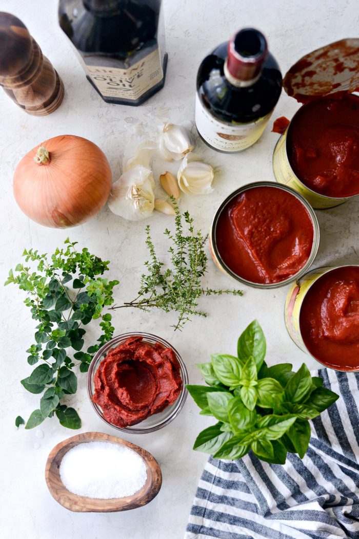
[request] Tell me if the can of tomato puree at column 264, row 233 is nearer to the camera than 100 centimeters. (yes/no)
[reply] yes
